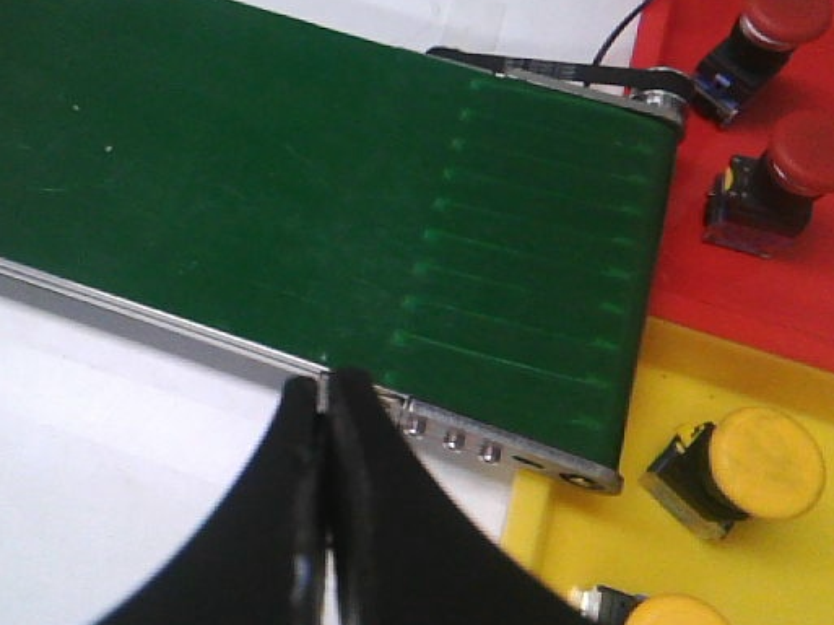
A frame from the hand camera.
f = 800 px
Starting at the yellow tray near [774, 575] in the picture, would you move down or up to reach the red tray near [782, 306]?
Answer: up
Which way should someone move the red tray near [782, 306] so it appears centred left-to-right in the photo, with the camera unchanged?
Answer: left
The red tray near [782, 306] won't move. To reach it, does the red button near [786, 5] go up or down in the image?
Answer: down
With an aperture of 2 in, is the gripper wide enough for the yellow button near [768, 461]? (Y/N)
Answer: Y
